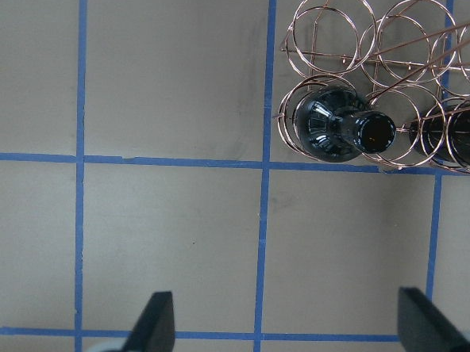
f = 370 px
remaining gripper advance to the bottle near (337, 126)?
14.9 centimetres
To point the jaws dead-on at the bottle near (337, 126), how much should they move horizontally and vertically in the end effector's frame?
right by 5.4 centimetres, up by 7.1 centimetres
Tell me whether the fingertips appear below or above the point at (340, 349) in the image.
above
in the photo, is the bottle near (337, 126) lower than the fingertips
no
